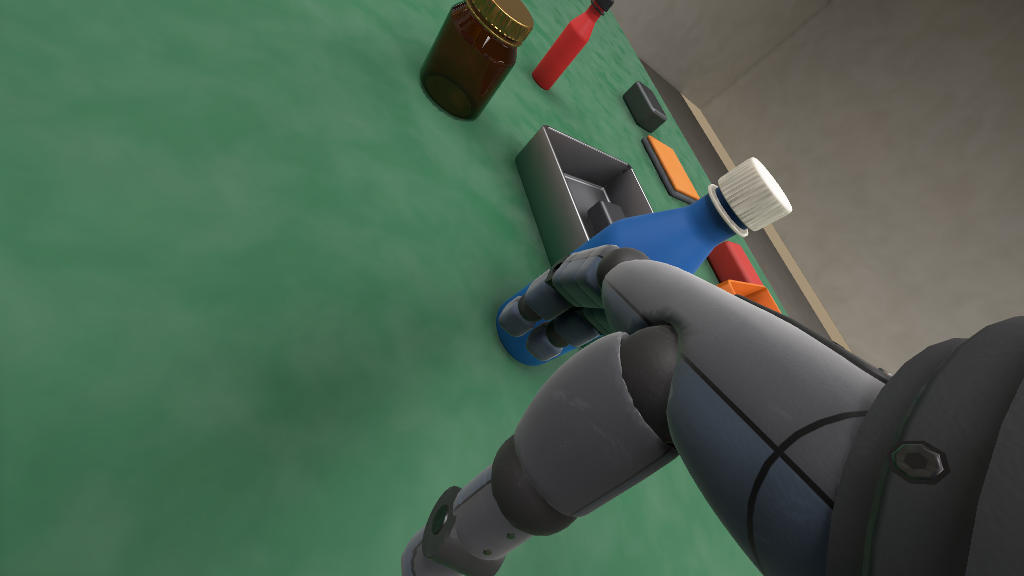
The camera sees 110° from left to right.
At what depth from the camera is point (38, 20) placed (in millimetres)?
180

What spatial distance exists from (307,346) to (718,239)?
21.1 centimetres

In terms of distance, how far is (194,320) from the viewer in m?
0.163

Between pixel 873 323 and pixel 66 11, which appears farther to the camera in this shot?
pixel 873 323

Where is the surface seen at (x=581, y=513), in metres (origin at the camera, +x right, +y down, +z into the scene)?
(0.015, 0.048, 0.077)

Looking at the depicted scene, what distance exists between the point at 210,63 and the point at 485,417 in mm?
280

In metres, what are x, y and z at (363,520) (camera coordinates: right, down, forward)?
(-0.068, 0.107, 0.167)

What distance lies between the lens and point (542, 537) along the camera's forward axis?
216 mm

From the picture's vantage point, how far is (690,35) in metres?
5.641

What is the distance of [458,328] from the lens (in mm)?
248

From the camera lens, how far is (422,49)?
0.383 meters

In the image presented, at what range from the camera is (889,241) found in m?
5.080

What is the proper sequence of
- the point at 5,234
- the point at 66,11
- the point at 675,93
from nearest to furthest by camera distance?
the point at 5,234, the point at 66,11, the point at 675,93

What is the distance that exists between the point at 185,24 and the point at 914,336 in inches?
287.10

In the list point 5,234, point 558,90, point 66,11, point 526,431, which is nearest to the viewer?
point 526,431

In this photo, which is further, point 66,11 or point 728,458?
point 66,11

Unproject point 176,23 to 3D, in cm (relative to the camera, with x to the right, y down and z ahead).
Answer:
(-20.8, -16.4, 22.5)

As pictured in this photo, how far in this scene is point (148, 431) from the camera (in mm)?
139

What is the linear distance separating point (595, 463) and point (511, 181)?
1.094 ft

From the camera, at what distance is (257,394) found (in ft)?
0.541

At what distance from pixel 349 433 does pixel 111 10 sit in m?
0.271

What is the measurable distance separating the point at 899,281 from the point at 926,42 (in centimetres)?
324.0

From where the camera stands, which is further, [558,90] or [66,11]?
[558,90]
